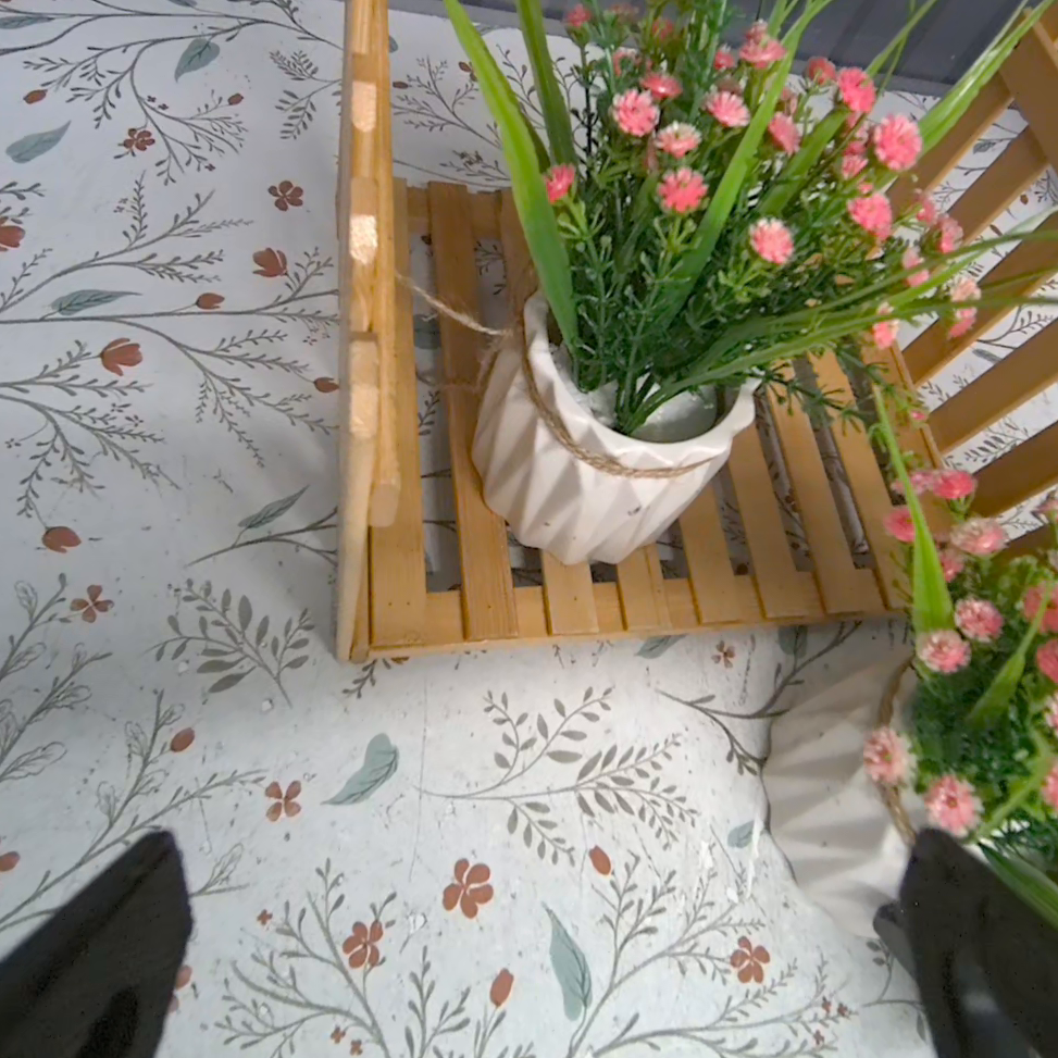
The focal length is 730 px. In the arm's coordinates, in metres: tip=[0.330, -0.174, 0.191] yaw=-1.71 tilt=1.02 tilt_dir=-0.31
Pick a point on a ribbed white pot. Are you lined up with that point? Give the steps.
Ribbed white pot: at (588, 513)
Spot straight below the gripper: (397, 891)
Gap right in the image: about 0.050 m
Gap up in the image: about 0.106 m
Image right, in the arm's axes = (cos(yaw), sin(yaw)) = (cos(-1.71), sin(-1.71)) = (-0.139, -0.990)
Image up, in the arm's axes = (-sin(yaw), cos(yaw)) = (0.990, -0.139)
Move = gap right * image right + gap up * image up = 0.050 * (-0.139, -0.990) + 0.106 * (0.990, -0.139) = (0.098, -0.064) m
New position = tip + move = (0.330, -0.174) + (0.098, -0.064) = (0.428, -0.238) m
Length of the move = sqrt(0.098^2 + (-0.064)^2) = 0.117 m
Lined up (within 0.02 m)? 0.117 >= 0.02, so no
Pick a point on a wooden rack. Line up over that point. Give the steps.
Wooden rack: at (813, 572)
Spot straight below the gripper: (397, 891)
Gap right in the image: about 0.168 m
Gap up in the image: about 0.113 m
Image right, in the arm's axes = (cos(yaw), sin(yaw)) = (cos(-1.71), sin(-1.71)) = (-0.139, -0.990)
Image up, in the arm's axes = (-sin(yaw), cos(yaw)) = (0.990, -0.139)
Move = gap right * image right + gap up * image up = 0.168 * (-0.139, -0.990) + 0.113 * (0.990, -0.139) = (0.089, -0.182) m
New position = tip + move = (0.330, -0.174) + (0.089, -0.182) = (0.419, -0.356) m
Length of the move = sqrt(0.089^2 + (-0.182)^2) = 0.203 m
Lined up to begin with (within 0.02 m)? 0.203 >= 0.02, so no
